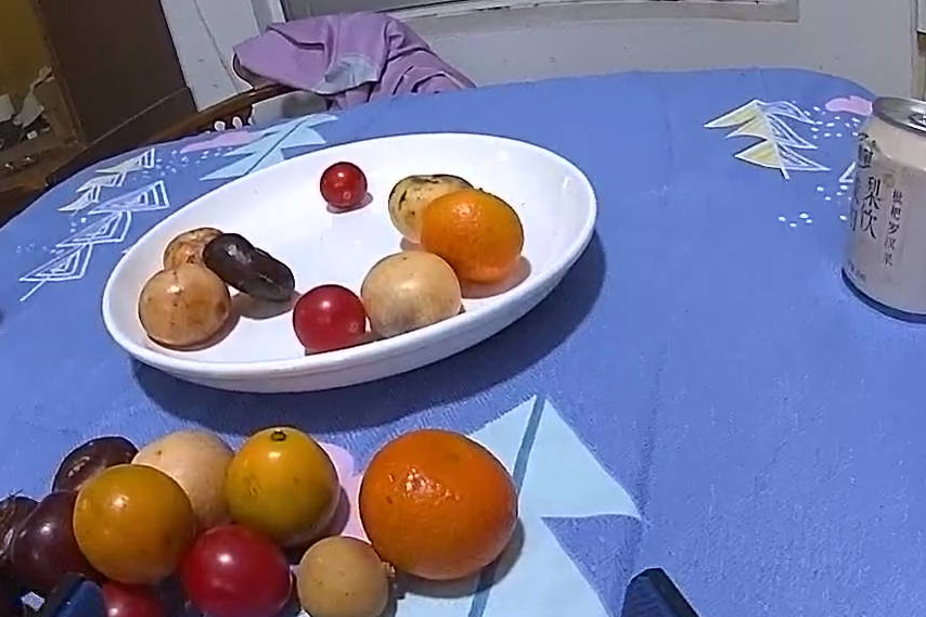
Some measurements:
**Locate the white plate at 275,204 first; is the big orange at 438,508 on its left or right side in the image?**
right

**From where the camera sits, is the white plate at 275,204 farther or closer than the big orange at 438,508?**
farther

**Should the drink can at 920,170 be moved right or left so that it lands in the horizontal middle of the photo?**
left

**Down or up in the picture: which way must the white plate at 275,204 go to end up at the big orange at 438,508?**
down

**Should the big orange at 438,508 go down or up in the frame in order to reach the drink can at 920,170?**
up

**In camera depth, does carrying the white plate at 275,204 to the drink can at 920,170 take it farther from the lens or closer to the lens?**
closer

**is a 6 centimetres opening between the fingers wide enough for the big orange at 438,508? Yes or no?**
yes

